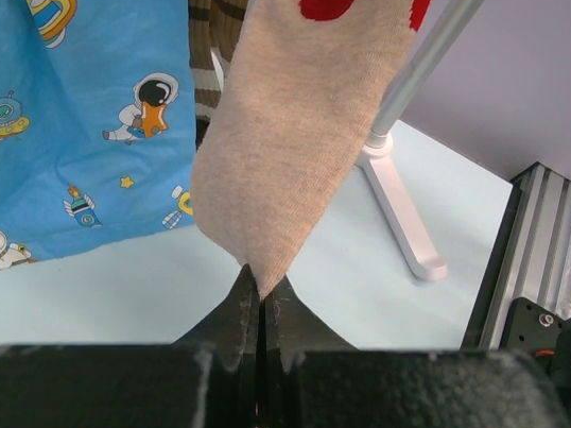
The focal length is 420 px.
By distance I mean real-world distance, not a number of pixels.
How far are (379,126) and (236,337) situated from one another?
44.2cm

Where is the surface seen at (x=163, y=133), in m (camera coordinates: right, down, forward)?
(-0.109, -0.072, 0.362)

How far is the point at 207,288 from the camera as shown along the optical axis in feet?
1.356

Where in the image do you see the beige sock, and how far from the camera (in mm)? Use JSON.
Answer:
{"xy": [296, 149], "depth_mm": 128}

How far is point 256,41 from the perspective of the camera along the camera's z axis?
0.506 feet

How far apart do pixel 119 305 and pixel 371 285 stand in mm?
263

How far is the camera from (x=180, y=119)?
1.196 feet

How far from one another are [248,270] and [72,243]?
0.326 metres

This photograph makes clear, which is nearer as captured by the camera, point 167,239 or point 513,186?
point 167,239

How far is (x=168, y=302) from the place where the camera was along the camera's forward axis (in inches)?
15.69

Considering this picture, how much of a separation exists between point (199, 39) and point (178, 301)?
23.9cm

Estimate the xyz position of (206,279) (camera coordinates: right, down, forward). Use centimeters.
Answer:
(-8.2, 6.7, 41.7)

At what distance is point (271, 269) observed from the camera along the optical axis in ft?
0.383

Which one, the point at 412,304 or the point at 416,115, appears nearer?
the point at 412,304

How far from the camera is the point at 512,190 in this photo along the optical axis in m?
0.577

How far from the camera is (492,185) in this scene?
55.6cm

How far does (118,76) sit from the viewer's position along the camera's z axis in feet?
0.989

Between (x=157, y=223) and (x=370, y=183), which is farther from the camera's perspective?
(x=370, y=183)
